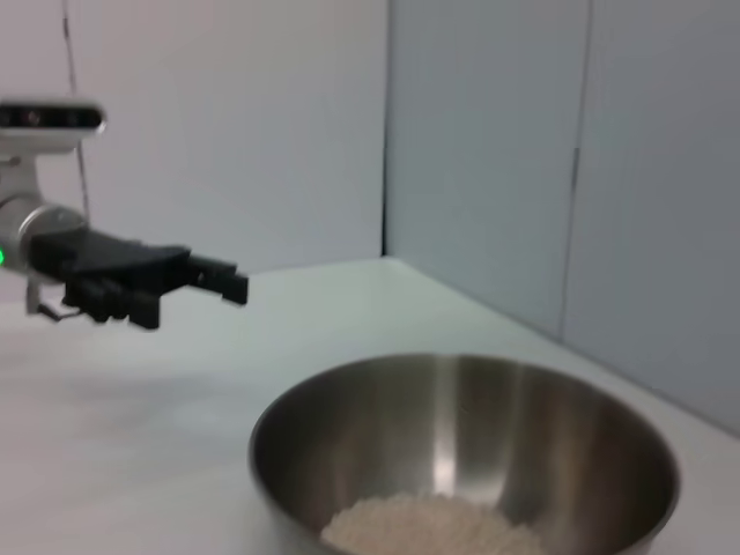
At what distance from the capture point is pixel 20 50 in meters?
0.793

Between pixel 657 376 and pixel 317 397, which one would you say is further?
pixel 657 376

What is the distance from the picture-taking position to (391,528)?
445 mm

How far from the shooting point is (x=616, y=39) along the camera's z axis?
0.616 m

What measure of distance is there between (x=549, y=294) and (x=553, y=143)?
156 millimetres

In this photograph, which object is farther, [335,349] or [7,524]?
[335,349]

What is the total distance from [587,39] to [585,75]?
0.031 meters

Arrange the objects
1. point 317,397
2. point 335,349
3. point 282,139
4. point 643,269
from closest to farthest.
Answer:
point 317,397, point 643,269, point 335,349, point 282,139

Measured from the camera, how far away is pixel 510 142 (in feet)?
2.515

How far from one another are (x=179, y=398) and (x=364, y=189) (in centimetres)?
50.1

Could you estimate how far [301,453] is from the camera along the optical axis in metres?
0.419

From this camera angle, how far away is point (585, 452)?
42.0cm

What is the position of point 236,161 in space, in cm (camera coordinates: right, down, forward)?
(-18.8, -15.7, 93.2)

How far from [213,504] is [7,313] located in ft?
1.600

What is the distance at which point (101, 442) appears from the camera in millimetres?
542

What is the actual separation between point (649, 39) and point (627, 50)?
0.079ft

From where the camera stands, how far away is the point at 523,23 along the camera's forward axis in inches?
28.48

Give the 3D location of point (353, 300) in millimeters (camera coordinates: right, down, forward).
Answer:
(-31, 26, 877)

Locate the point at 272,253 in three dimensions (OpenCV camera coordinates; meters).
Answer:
(-0.150, -0.036, 0.993)

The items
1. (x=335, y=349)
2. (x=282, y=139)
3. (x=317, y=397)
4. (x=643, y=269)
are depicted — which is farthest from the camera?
(x=282, y=139)

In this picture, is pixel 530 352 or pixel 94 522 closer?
pixel 94 522

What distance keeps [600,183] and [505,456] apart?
310 mm

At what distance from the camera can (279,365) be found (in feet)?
2.234
